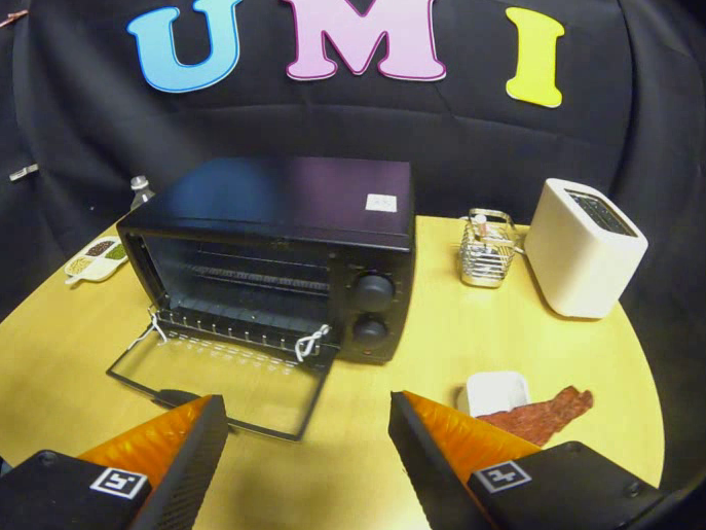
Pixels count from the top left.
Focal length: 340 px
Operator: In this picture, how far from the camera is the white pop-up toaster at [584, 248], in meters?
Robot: About 0.379 m from the camera.
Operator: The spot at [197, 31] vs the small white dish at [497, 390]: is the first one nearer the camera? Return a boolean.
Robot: False
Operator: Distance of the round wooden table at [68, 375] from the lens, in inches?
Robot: I'd say 13.3 in.
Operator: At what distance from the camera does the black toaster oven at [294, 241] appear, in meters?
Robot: 0.296 m or so.
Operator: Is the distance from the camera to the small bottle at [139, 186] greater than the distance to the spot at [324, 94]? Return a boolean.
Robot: False
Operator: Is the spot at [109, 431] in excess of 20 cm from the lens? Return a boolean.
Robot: True
